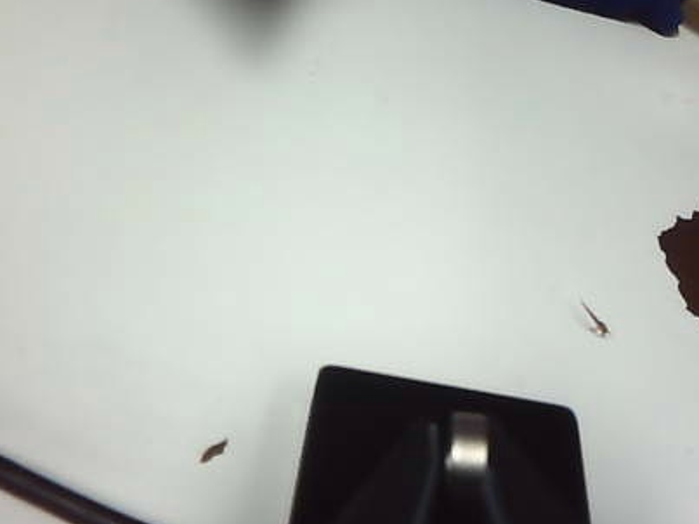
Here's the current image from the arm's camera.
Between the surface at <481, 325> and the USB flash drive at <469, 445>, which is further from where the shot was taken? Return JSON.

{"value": "surface at <481, 325>"}

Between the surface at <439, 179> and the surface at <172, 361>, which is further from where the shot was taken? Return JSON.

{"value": "surface at <439, 179>"}

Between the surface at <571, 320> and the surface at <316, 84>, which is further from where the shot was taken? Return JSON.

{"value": "surface at <316, 84>"}

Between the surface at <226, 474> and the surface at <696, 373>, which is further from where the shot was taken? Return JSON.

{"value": "surface at <696, 373>"}

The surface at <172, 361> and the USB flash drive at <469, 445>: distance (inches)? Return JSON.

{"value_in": 2}

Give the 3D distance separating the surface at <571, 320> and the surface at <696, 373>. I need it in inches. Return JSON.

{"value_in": 1}

